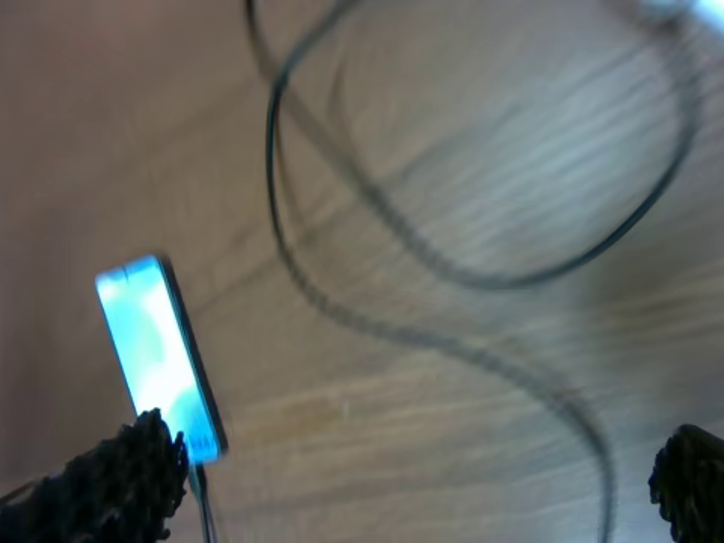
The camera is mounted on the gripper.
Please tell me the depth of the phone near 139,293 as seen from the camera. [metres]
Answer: Roughly 0.370 m.
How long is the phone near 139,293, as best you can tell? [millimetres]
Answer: Best guess, 161 mm.
